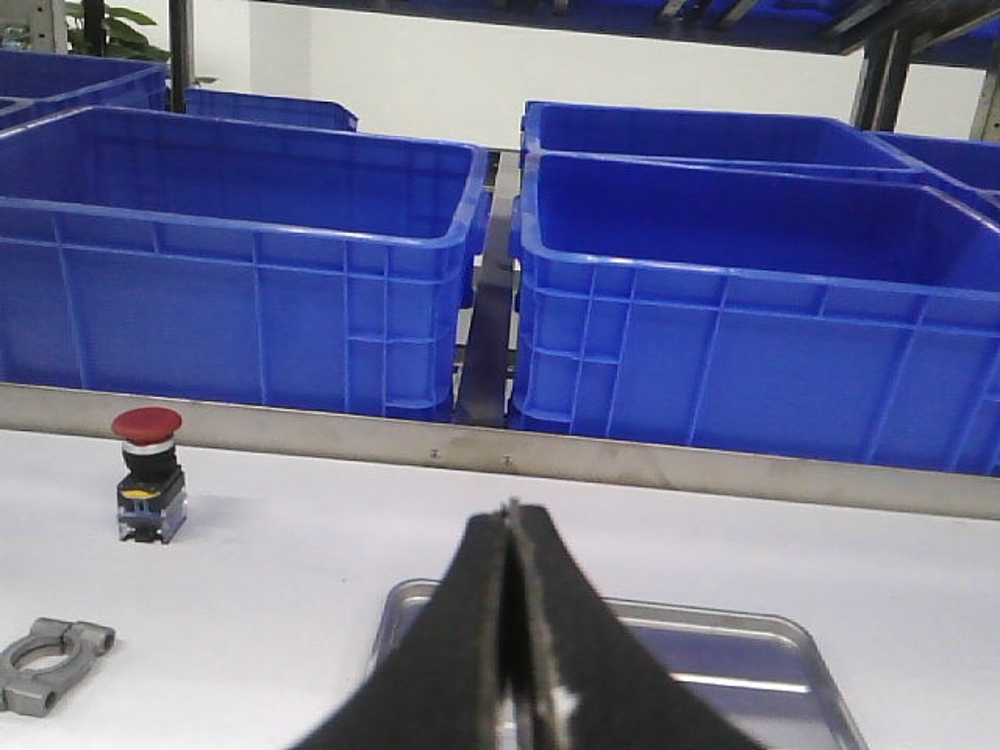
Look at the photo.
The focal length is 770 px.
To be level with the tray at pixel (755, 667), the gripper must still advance 23 cm.
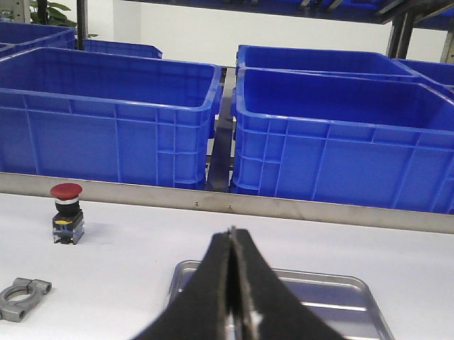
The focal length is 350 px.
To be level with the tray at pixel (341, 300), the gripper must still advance 23 cm.
